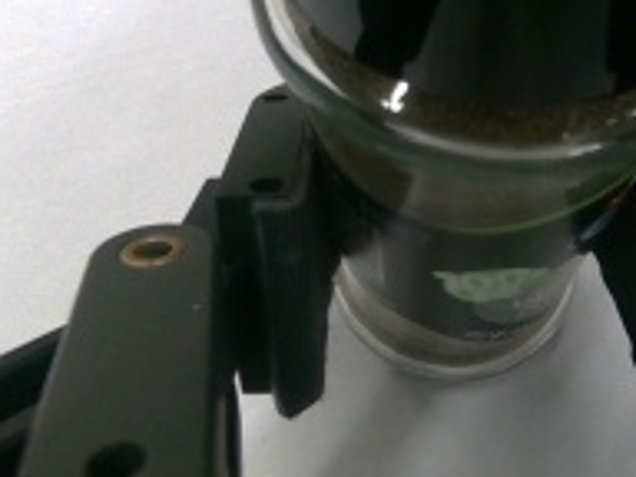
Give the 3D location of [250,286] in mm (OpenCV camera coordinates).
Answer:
(-5, 4, 63)

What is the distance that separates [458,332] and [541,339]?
0.107ft

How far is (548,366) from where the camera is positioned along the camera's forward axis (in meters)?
0.117

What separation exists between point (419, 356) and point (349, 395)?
0.080 ft

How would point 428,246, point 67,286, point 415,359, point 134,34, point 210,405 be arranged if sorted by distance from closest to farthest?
point 210,405, point 428,246, point 415,359, point 67,286, point 134,34

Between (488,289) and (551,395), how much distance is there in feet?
0.177

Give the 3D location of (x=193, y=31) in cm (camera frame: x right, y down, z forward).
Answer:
(-2.5, -4.3, 15.4)

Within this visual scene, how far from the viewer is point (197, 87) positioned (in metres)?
0.148

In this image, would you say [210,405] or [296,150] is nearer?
[210,405]

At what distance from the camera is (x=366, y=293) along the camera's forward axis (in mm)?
88

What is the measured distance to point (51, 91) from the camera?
5.96 inches

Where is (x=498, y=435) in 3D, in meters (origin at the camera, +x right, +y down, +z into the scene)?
(0.029, 0.032, 0.114)

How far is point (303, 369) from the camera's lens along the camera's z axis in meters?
0.065

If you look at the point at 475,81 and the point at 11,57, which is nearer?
the point at 475,81

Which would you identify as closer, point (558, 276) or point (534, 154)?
point (534, 154)

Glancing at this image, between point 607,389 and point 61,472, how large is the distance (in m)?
0.099

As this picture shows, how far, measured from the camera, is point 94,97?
0.491 feet

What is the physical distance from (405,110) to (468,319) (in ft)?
0.134

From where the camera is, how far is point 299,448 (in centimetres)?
11.8

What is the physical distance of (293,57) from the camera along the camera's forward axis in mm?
47

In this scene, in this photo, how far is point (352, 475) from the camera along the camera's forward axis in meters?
0.115

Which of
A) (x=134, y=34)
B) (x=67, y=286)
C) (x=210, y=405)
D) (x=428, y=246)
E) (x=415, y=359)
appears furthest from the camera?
(x=134, y=34)
